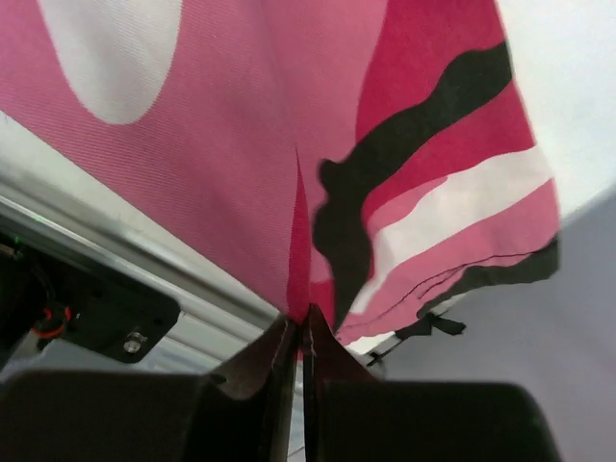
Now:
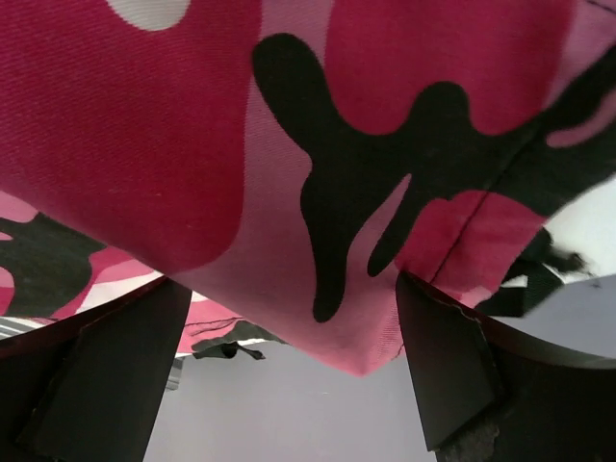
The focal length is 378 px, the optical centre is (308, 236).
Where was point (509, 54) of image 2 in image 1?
out of view
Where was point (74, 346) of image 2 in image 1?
on the gripper
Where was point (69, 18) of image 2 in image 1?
out of view
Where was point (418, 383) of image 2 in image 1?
on the gripper
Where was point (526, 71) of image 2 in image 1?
out of view
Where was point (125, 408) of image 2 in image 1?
on the gripper
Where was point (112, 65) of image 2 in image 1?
out of view
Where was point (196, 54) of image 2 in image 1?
out of view
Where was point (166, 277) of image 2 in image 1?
on the gripper
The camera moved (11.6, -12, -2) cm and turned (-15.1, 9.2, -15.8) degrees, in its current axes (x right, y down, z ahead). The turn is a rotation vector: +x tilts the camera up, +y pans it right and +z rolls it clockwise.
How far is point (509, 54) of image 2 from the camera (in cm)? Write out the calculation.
Match in image 1: out of view, so can't triangulate
Depth by eye ~ 8.6 cm
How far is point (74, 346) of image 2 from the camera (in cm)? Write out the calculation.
Match in image 1: it moves with the camera, so can't triangulate
Depth by eye ~ 7.6 cm
